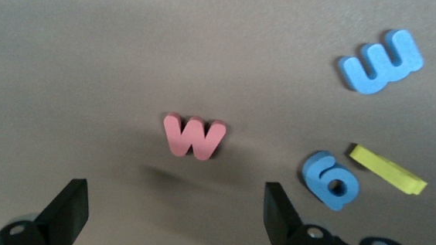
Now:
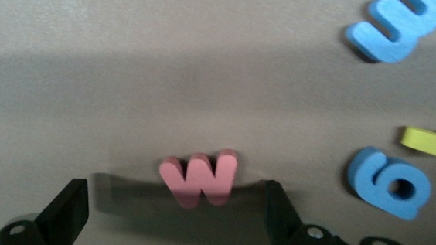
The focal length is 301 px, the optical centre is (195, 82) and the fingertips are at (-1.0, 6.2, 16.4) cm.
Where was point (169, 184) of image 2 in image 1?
[168, 132]
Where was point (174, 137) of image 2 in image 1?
[183, 98]
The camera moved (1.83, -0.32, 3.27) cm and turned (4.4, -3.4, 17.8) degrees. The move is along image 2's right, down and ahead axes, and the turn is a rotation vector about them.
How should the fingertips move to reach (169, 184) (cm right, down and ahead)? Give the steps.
Same point in image 1: (168, 132)
Lens distortion: small
With the camera's turn undone = (168, 132) rotated by (-4.4, 3.4, -17.8) degrees = (206, 159)
Parallax in x = 206 - 169 = 37 px
Pixels from centre = 206 - 195 = 11 px
Depth = (focal length · move right - pixels from centre · move ahead) / parallax = (301 · 1.83 - 11 · 3.27) / 37 = (550.83 - 35.97) / 37 = 514.86 / 37 = 13.9 cm
Right of the camera = (x - centre x) · depth / focal length = (169 - 195) · 13.9 / 301 = -1.2 cm
Down from the camera = (y - centre y) · depth / focal length = (184 - 82) · 13.9 / 301 = 4.7 cm
Offset = (right, down, depth) - fingertips = (-1.2, 4.7, 13.9) - (-1.0, 6.2, 16.4) = (-0.2, -1.5, -2.5) cm
Would the fingertips close on that exact spot? maybe
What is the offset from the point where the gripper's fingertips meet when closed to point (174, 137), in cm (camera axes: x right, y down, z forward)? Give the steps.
Same point in image 1: (183, 98)
Lens distortion: small
With the camera's turn undone = (183, 98) rotated by (-4.4, 3.4, -17.8) degrees = (210, 121)
Parallax in x = 210 - 174 = 36 px
Pixels from centre = 210 - 195 = 15 px
Depth = (focal length · move right - pixels from centre · move ahead) / parallax = (301 · 1.83 - 15 · 3.27) / 36 = (550.83 - 49.05) / 36 = 501.78 / 36 = 13.9 cm
Right of the camera = (x - centre x) · depth / focal length = (174 - 195) · 13.9 / 301 = -1.0 cm
Down from the camera = (y - centre y) · depth / focal length = (137 - 82) · 13.9 / 301 = 2.5 cm
Offset = (right, down, depth) - fingertips = (-1.0, 2.5, 13.9) - (-1.0, 6.2, 16.4) = (0.0, -3.7, -2.5) cm
Would the fingertips close on that exact spot? no
